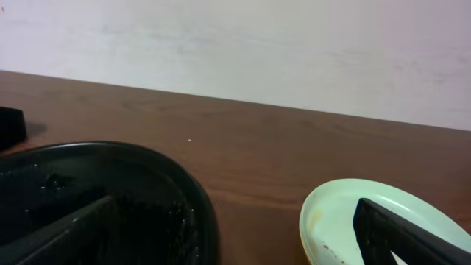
In the direction the fingers point, how far is the plate near (329, 206) ahead of the jaws, in centimeters? Reply in plain English.
The plate near (329, 206) is 17.3 cm ahead.
Should you shift left or right to be lined up with the plate near (329, 206)? Reply in plain English.
Right.
